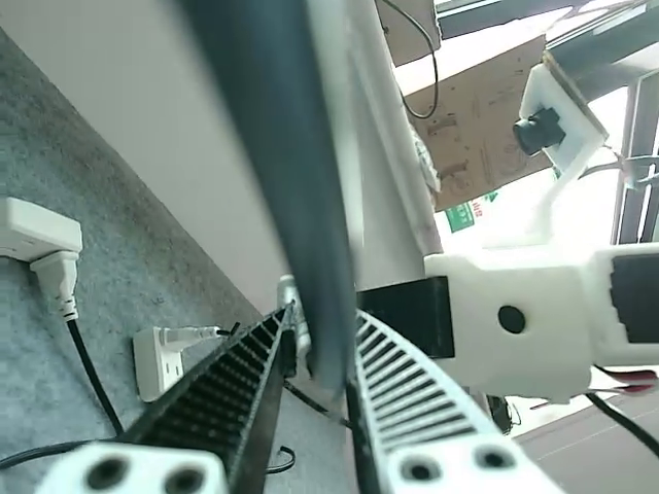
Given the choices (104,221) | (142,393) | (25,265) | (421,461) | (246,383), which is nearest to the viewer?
(421,461)

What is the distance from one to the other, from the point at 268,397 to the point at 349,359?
0.072ft

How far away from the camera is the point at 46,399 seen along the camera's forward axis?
21.6 cm

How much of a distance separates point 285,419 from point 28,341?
0.306 meters

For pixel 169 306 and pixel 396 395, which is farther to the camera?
pixel 169 306

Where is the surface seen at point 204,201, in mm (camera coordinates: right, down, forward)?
(-140, -52, 519)

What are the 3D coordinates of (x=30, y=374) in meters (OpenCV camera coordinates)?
(-0.137, 0.058, 0.214)

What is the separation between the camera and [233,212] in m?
0.545

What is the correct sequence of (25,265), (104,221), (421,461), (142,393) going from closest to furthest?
(421,461)
(25,265)
(142,393)
(104,221)

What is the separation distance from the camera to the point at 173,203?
48.6 cm

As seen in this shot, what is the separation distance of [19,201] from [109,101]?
204 millimetres

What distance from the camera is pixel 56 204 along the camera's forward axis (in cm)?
28.1

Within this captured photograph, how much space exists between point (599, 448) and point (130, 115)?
2014 mm

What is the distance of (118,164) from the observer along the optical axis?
0.373 meters

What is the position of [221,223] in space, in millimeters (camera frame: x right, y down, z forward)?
(-127, -28, 547)

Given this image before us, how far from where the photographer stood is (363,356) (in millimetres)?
107

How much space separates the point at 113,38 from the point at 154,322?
235mm

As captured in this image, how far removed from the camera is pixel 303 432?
1.684 feet

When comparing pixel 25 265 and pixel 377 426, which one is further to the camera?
pixel 25 265

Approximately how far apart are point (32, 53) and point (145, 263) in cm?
17.9

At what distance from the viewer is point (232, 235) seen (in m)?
0.565

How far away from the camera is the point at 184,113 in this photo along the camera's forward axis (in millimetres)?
443

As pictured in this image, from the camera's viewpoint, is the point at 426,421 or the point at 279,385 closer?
the point at 426,421
